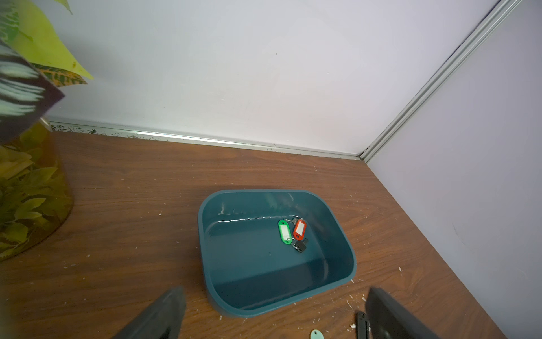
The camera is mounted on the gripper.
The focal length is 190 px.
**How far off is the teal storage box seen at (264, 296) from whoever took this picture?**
About 28.6cm from the camera.

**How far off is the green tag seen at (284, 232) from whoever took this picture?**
About 37.2cm from the camera.

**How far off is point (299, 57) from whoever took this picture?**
About 40.9cm from the camera.

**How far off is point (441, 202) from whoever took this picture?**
About 59.2cm from the camera.

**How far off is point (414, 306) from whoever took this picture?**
About 40.3cm from the camera.

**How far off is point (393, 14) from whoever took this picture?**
About 40.4cm from the camera.

